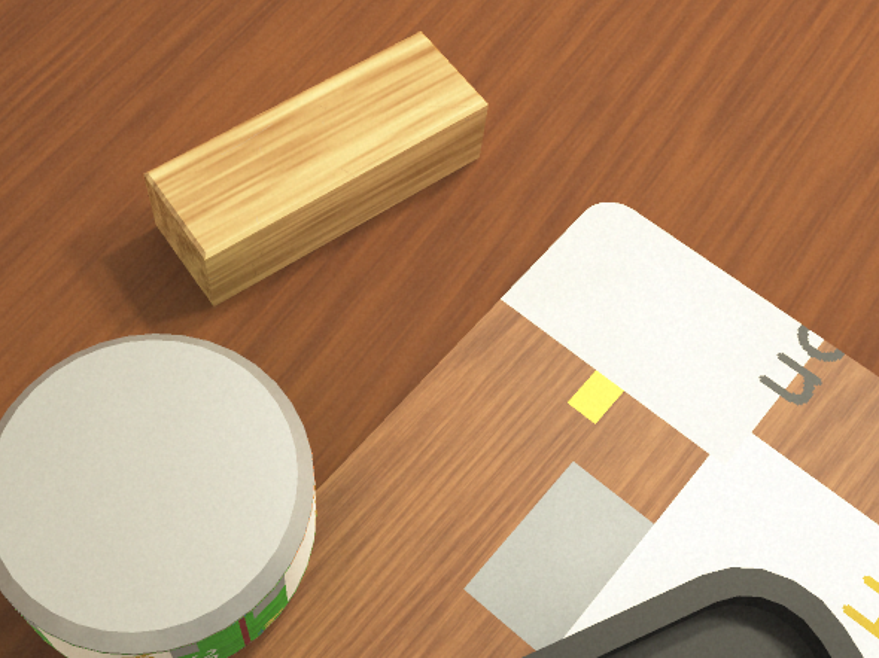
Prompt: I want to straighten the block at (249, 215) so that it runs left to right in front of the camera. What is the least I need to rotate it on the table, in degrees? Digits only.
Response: 36

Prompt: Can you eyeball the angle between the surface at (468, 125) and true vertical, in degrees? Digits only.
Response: 0

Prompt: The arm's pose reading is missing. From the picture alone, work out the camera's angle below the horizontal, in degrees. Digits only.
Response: 61

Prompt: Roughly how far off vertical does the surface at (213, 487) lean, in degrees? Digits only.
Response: 90

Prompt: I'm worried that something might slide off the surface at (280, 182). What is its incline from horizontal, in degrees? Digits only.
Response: 0

